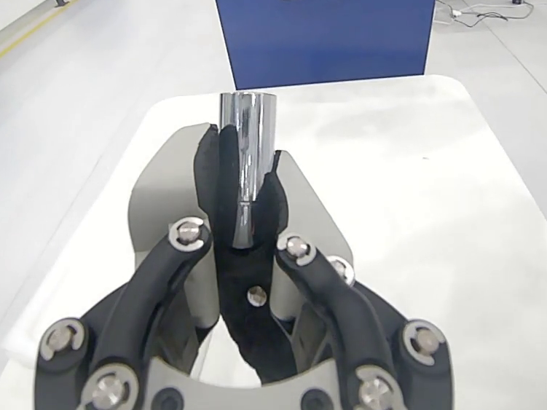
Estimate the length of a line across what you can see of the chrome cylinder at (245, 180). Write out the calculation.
Actual span ~ 5.3 cm
Opposite edges: (243, 248), (248, 92)
Span in the image = sqrt((248 - 243)**2 + (248 - 92)**2) = 156 px
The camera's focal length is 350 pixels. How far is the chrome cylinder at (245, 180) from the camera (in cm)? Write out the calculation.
Depth = focal length * actual span / span in the image = 350 * 5.3 / 156 = 11.9 cm
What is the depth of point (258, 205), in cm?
11.5
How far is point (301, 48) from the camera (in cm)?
70.8
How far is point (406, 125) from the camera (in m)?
0.55
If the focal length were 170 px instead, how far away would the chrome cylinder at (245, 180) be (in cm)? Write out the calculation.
Depth = focal length * actual span / span in the image = 170 * 5.3 / 156 = 5.8 cm
